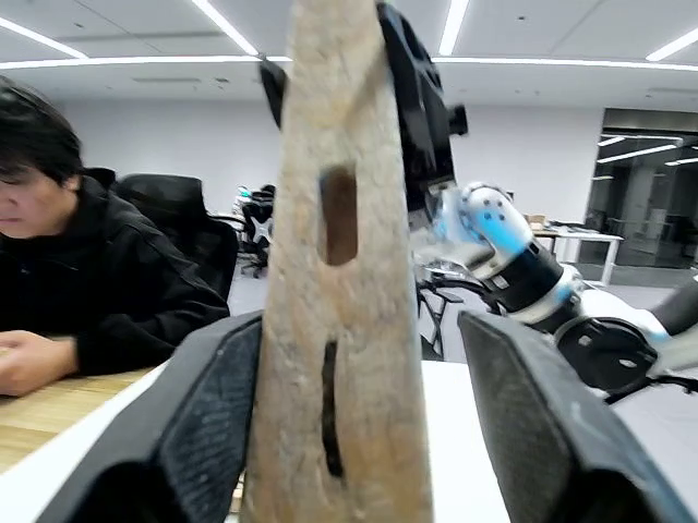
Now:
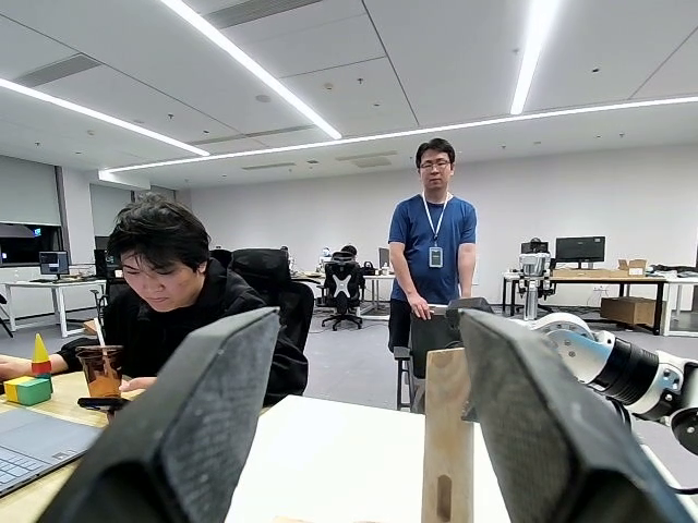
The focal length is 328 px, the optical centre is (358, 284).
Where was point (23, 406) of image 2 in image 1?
out of view
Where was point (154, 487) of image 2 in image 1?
on the gripper
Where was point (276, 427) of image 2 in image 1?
hidden
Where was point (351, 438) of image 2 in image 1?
hidden
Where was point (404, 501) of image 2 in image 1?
hidden
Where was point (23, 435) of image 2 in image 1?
out of view
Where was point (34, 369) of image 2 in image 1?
out of view
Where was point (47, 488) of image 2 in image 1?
out of view
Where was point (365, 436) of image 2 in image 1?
hidden
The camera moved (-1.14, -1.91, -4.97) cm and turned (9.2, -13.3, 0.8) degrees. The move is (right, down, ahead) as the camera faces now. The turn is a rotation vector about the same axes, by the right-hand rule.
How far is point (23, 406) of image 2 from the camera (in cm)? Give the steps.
Match in image 1: out of view, so can't triangulate
Depth by eye ≈ 70.1 cm
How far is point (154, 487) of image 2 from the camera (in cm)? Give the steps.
Match in image 1: it moves with the camera, so can't triangulate
Depth by eye ≈ 5.0 cm
